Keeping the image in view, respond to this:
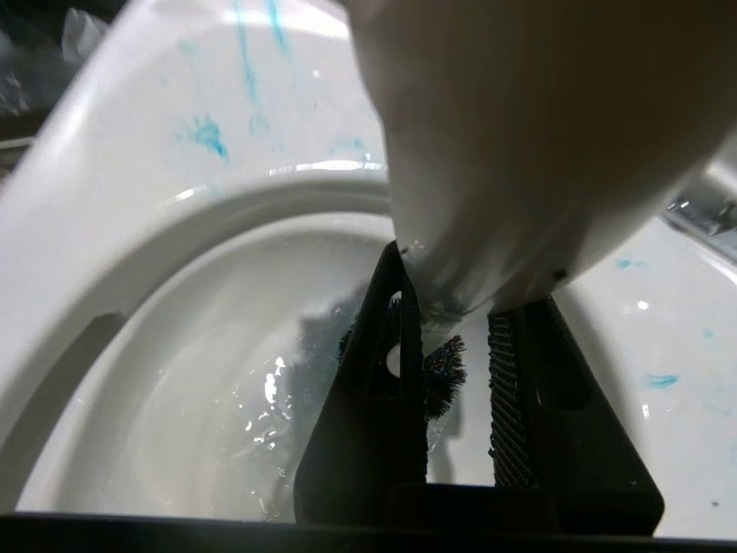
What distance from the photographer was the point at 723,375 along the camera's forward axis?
0.752 ft

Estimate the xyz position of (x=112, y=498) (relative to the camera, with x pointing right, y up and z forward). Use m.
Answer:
(-0.157, -0.136, 0.317)

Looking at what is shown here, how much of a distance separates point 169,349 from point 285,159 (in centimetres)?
15.7

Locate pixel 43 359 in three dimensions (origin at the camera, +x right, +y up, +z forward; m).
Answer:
(-0.144, -0.036, 0.230)

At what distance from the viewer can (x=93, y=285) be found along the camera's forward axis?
226 millimetres

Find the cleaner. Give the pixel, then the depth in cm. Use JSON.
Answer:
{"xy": [203, 134], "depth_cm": 23.3}

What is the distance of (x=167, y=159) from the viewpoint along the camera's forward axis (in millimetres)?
231

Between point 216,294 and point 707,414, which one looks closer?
point 707,414

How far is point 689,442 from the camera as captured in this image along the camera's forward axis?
0.23m

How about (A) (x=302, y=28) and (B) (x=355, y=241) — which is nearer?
(A) (x=302, y=28)

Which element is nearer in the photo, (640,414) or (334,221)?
(640,414)

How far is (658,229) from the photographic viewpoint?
23.4 cm

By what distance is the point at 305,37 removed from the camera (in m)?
0.24

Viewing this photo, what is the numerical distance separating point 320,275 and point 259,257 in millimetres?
48

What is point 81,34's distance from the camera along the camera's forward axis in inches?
19.22

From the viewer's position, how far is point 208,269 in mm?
293

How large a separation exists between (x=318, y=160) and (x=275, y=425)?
0.23 m

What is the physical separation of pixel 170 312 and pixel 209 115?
4.86 inches
